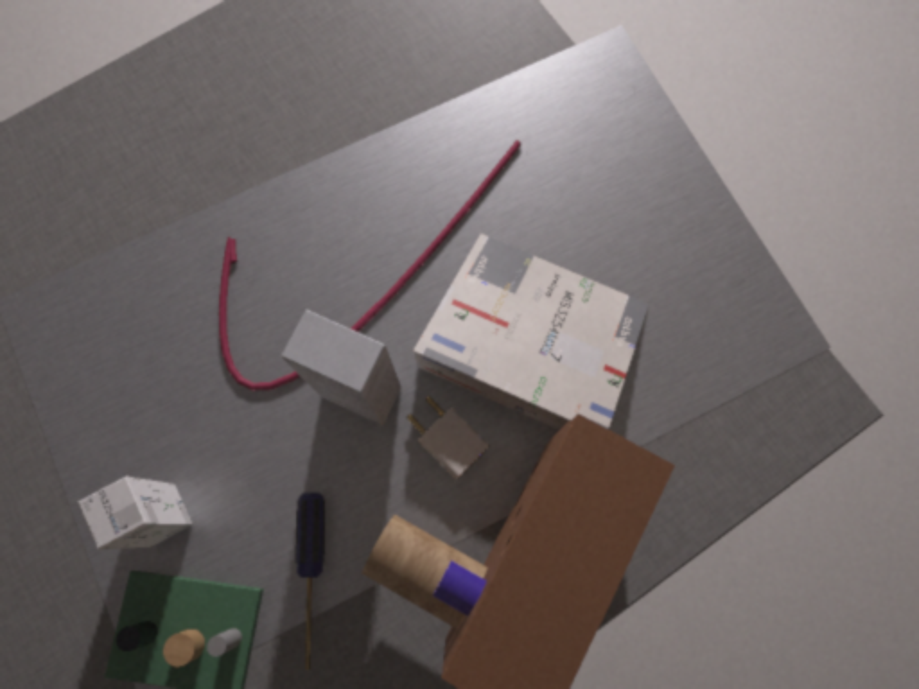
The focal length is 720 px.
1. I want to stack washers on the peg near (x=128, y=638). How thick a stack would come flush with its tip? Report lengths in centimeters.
Around 2.8 centimetres
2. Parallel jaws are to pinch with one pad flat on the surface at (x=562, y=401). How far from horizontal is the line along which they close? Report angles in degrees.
Around 67°
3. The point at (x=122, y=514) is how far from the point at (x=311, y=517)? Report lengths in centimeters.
Around 12.0 centimetres
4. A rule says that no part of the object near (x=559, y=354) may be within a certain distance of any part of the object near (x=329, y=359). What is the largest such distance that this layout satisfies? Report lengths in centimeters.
Around 2.0 centimetres
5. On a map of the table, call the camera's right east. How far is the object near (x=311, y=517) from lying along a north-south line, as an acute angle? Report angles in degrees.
Around 3°
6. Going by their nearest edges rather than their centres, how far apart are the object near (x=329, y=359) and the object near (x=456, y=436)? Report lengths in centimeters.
Around 1.4 centimetres
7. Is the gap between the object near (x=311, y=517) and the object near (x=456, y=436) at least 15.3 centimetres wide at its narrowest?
No
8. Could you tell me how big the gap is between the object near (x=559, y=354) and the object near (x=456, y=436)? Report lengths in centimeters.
Around 1.8 centimetres
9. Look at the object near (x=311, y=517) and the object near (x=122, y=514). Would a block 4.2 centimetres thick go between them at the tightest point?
Yes
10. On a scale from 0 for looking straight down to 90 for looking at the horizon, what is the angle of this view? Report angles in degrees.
Around 14°
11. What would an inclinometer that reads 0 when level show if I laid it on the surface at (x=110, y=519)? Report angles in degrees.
Around 0°
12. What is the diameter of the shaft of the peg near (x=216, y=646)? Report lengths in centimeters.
Around 1.2 centimetres
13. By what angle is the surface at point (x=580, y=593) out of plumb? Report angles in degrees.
Around 90°
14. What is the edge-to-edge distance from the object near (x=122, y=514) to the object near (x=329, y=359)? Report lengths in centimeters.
Around 12.2 centimetres
